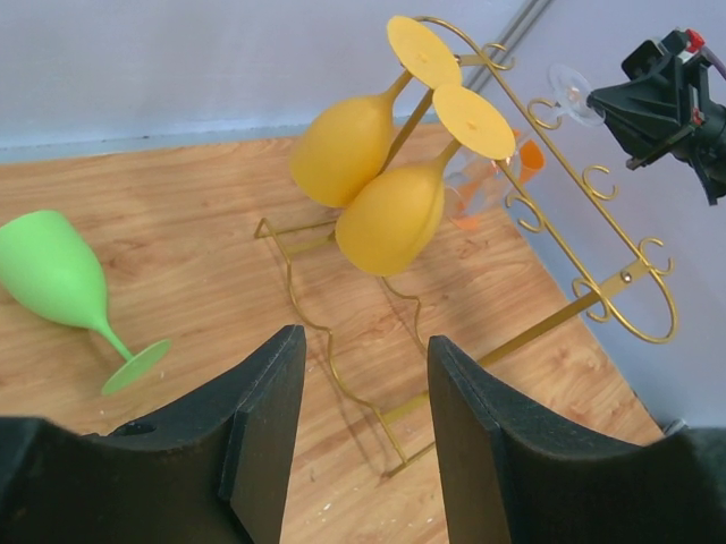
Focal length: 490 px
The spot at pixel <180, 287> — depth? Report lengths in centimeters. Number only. 56.2
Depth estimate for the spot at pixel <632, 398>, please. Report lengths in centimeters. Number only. 81.6
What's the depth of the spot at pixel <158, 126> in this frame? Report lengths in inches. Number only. 26.0
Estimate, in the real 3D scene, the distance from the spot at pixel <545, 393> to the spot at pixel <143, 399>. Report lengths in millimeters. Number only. 554
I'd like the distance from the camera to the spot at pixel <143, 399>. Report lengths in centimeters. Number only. 48.2
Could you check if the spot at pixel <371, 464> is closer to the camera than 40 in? Yes.
